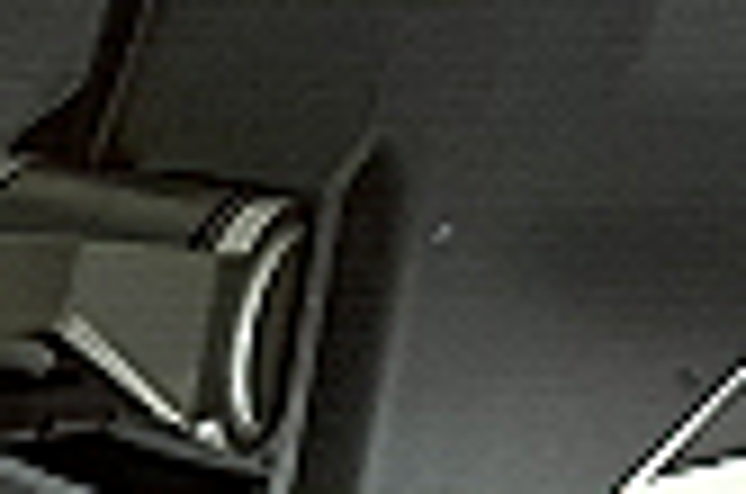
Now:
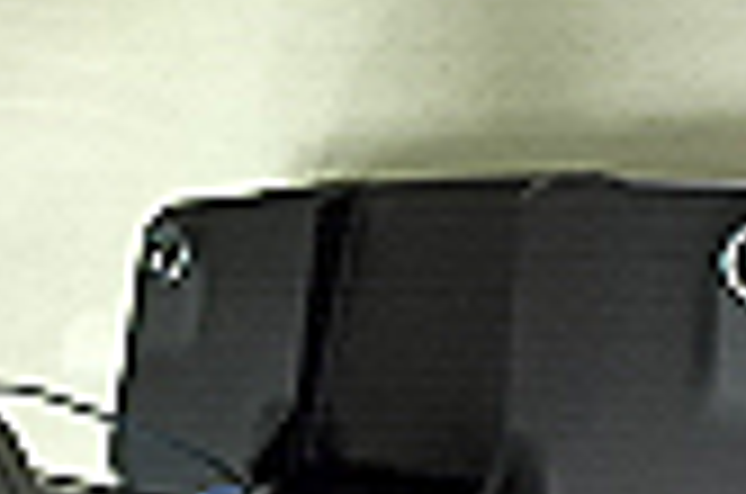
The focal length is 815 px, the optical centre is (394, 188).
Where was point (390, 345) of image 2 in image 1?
[224, 30]
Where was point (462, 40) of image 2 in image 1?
out of view
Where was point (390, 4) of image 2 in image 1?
out of view
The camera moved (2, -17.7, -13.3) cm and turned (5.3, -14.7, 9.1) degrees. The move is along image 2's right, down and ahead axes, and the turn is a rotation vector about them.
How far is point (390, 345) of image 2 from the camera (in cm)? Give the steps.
Match in image 1: (224, 30)
Lens distortion: small
Without the rotation = (224, 30) rotated by (-5.3, 14.7, -9.1) degrees = (420, 121)
Parallax in y = 121 − 345 = -224 px
Pixels from centre = 121 − 188 = -67 px
Depth = (focal length × move down − pixels from centre × move ahead) ÷ parallax = (815 × (-17.7) − (-67) × (-13.3)) ÷ (-224) = (-14425.5 − 891.1) ÷ (-224) = -15316.6 ÷ (-224) = 68.4 cm
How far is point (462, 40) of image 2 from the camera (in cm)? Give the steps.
Match in image 1: out of view, so can't triangulate
Depth ≈ 95.4 cm
